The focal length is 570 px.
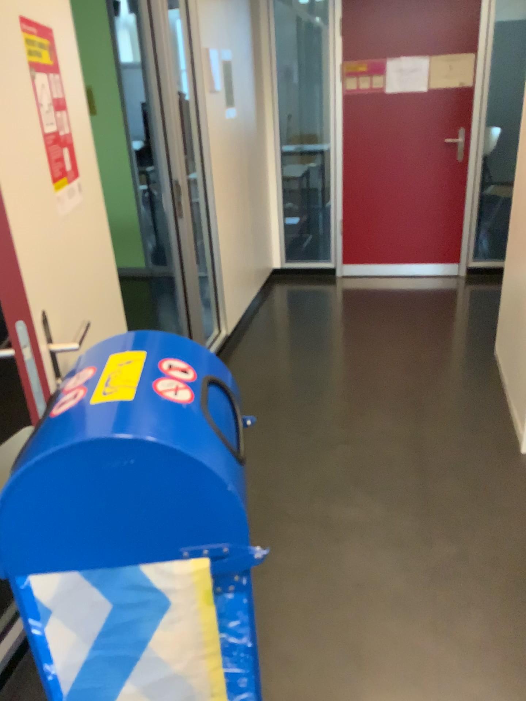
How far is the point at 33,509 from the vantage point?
82cm

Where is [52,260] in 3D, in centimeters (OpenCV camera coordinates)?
(-45, -18, 122)

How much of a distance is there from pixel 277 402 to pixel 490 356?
1294 millimetres

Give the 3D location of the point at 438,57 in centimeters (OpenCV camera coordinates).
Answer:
(126, -203, 407)

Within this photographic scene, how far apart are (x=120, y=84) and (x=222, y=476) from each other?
15.1ft

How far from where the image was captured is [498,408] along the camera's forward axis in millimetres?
2760

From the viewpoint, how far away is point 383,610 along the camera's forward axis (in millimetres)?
1762

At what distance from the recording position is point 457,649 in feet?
5.35

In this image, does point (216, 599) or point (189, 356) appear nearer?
point (216, 599)

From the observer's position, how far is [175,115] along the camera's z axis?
3090 millimetres

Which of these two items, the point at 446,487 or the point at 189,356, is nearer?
the point at 189,356

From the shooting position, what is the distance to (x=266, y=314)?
4.13 meters

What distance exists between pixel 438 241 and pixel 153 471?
4.22 meters

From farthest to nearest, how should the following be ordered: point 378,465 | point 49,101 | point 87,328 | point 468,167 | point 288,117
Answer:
point 288,117
point 468,167
point 378,465
point 87,328
point 49,101

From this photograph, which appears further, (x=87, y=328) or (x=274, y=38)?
(x=274, y=38)

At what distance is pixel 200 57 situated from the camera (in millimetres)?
3084

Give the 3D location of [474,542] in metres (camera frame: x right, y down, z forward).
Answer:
(0.74, 0.70, 2.00)

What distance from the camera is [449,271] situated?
4656 mm

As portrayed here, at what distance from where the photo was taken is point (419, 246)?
15.3 feet

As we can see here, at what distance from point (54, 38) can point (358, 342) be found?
8.55 ft

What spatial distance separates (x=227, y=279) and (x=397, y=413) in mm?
1441

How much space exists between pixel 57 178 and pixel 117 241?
376cm

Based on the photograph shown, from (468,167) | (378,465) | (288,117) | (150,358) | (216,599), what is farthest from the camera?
(288,117)
